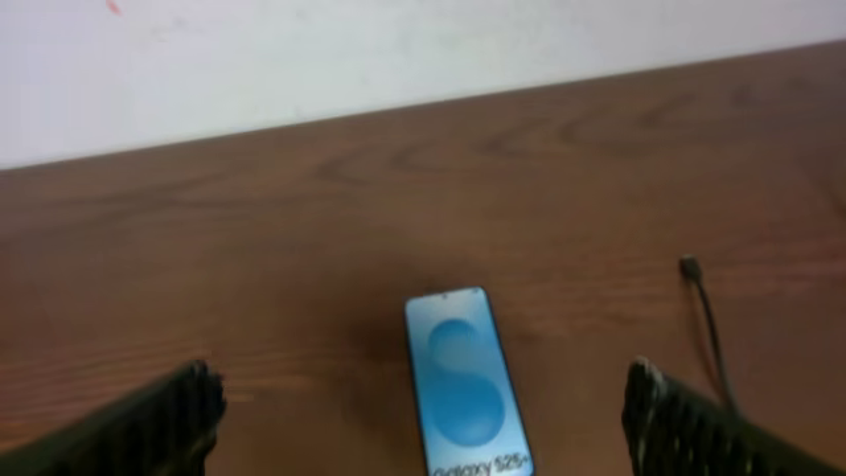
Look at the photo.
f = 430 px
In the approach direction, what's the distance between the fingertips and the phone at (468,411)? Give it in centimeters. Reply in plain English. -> The phone at (468,411): 15.9 centimetres.
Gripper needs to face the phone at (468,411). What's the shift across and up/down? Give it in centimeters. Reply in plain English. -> Slide 3.2 centimetres to the right and 18.4 centimetres down.
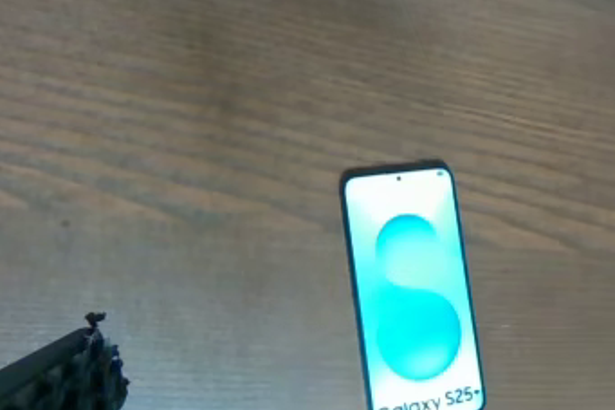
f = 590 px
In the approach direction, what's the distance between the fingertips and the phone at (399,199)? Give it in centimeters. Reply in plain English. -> The phone at (399,199): 25.1 centimetres.
